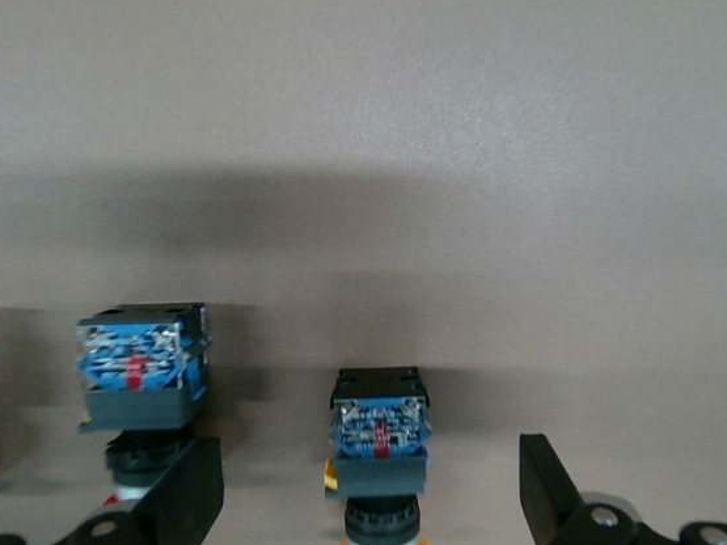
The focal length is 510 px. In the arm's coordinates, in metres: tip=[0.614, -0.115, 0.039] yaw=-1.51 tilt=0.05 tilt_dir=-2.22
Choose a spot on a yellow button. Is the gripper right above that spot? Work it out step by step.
Yellow button: pixel (379, 461)
Where the gripper would land: (371, 415)
Error right in the image ≈ 0.002 m
Error up in the image ≈ -0.017 m
Image right, in the arm's axes = (cos(yaw), sin(yaw)) = (cos(-1.51), sin(-1.51)) = (0.061, -0.998)
Image up, in the arm's axes = (-sin(yaw), cos(yaw)) = (0.998, 0.061)
Move = error right × image right + error up × image up = 0.002 × (0.061, -0.998) + (-0.017) × (0.998, 0.061) = (-0.017, -0.003) m
Target = tip + move = (0.614, -0.115) + (-0.017, -0.003) = (0.597, -0.118) m
Length of the move = √((-0.017)² + (-0.003)²) = 0.017 m
Lined up (within 0.02 m)? 0.017 < 0.02, so yes
